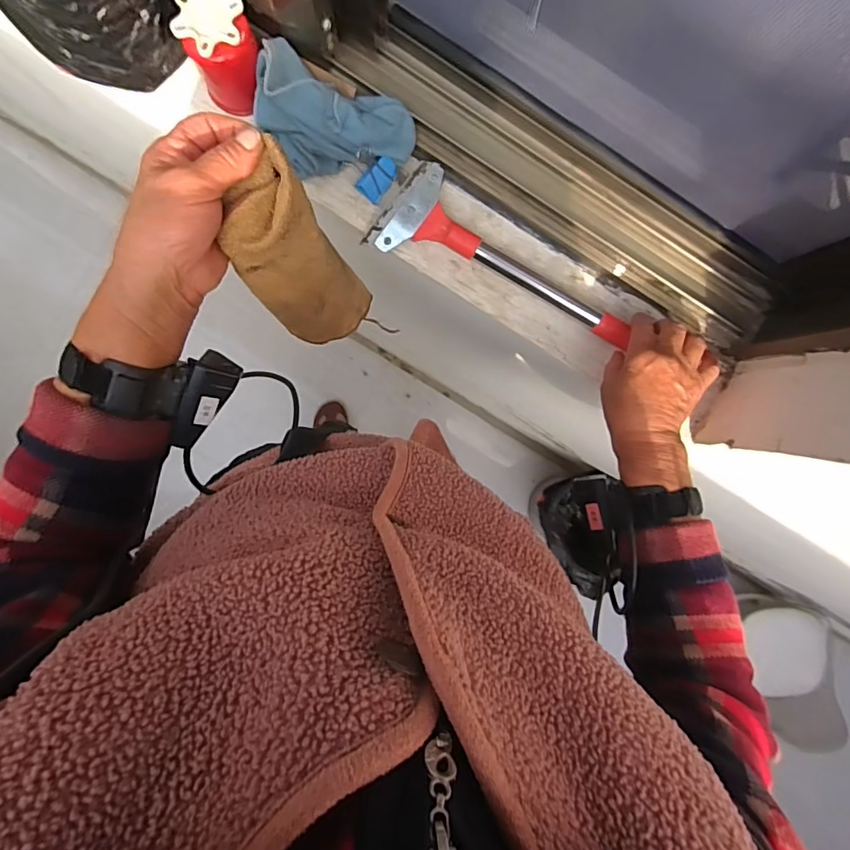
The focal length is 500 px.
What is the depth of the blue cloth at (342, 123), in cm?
43.3
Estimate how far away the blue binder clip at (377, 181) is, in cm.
45.5
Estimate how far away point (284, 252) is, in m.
0.40
